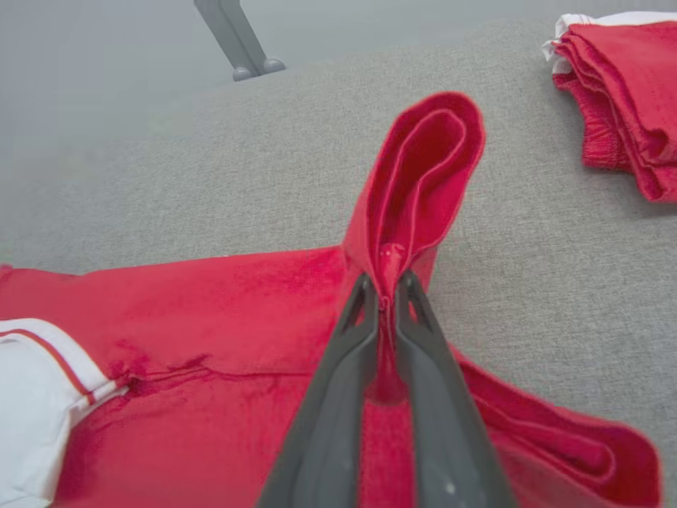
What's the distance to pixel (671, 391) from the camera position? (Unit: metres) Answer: Its depth is about 0.138 metres.
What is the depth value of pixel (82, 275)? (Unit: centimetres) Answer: 28.8 centimetres from the camera.
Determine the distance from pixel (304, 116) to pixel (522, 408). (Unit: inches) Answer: roughly 10.7 inches
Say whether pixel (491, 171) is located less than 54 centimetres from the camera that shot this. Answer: Yes
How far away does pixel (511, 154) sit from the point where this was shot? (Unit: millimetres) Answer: Pixel (511, 154) sits about 221 millimetres away.
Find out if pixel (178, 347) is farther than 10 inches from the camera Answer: No
